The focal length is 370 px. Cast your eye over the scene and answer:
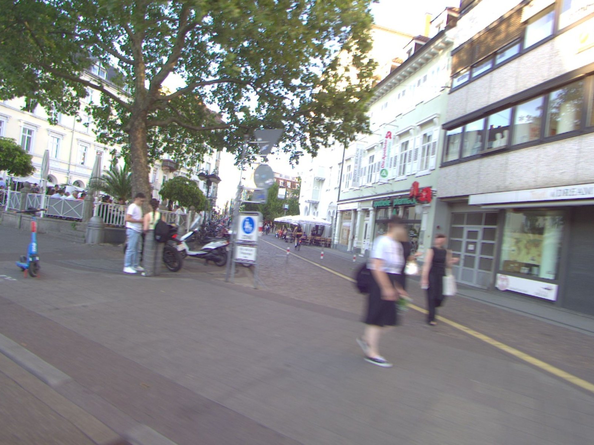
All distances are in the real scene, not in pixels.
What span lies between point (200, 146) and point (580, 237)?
17222 millimetres

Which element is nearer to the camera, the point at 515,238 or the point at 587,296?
the point at 587,296

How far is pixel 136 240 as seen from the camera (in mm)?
8340

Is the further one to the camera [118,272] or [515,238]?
[515,238]

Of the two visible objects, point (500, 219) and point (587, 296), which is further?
point (500, 219)

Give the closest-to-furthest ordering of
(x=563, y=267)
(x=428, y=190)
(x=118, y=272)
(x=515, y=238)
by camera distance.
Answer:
1. (x=118, y=272)
2. (x=563, y=267)
3. (x=515, y=238)
4. (x=428, y=190)

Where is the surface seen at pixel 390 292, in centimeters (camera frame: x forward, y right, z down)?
(428, 110, 79)

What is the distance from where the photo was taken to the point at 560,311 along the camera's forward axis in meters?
10.2

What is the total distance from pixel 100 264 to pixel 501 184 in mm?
13008

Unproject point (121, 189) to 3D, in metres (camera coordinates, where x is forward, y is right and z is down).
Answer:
(22.39, -10.57, -1.91)

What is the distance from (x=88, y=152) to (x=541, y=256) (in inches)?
1852

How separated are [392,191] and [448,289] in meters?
16.2

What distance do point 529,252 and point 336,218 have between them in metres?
20.1

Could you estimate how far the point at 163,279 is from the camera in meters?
7.99

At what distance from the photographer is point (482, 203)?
12996 millimetres

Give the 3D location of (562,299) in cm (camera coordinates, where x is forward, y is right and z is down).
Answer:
(1081, 798, 222)

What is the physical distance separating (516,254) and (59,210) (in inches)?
677

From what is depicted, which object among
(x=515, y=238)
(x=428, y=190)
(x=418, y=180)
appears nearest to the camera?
(x=515, y=238)

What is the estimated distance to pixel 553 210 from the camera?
11.5m

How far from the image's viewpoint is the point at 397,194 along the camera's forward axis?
21.3 meters

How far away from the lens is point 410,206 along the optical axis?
20170 millimetres

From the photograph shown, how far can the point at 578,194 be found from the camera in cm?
951

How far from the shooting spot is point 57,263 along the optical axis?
8446 mm
